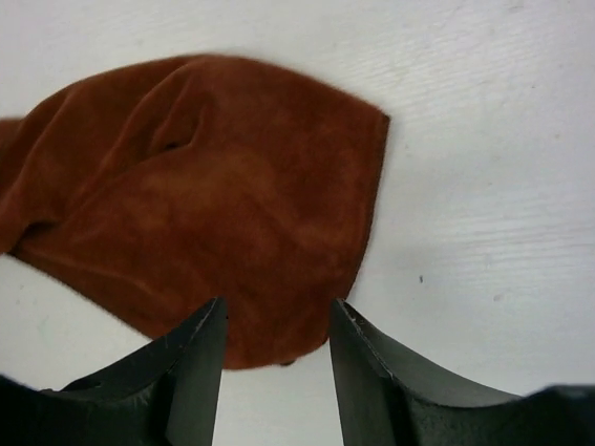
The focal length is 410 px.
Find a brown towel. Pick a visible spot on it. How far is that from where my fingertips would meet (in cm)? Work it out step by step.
Where the fingertips would meet: at (276, 308), depth ≈ 14.9 cm
Brown towel: at (165, 186), depth ≈ 26.0 cm
Ahead = object depth - fingertip depth = 26.0 - 14.9 = 11.1 cm
Right of the fingertips ≈ -7.1 cm
Down from the fingertips ≈ -6.3 cm
Total distance = sqrt(ahead^2 + right^2 + down^2) = sqrt(11.1^2 + (-7.1)^2 + (-6.3)^2) = 14.6 cm
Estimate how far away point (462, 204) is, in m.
0.227
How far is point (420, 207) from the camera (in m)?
0.234
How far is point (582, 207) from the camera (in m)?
0.212
